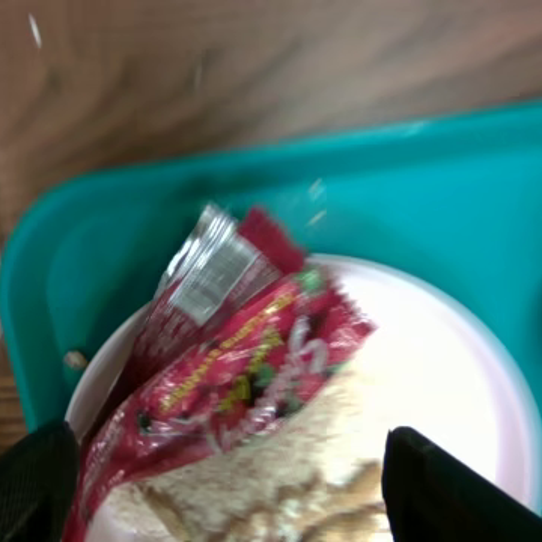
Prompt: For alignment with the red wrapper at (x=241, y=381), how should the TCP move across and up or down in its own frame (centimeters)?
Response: You'd move 0.4 centimeters right and 3.5 centimeters down.

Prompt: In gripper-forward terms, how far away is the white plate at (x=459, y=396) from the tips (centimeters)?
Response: Still 8.1 centimeters.

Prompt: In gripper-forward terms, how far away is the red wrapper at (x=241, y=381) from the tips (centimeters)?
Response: Still 6.3 centimeters.

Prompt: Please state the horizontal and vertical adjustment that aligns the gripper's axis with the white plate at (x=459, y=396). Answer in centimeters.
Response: Go 9.1 centimeters right and 5.7 centimeters down.

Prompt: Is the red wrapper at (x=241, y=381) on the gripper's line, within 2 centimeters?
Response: no

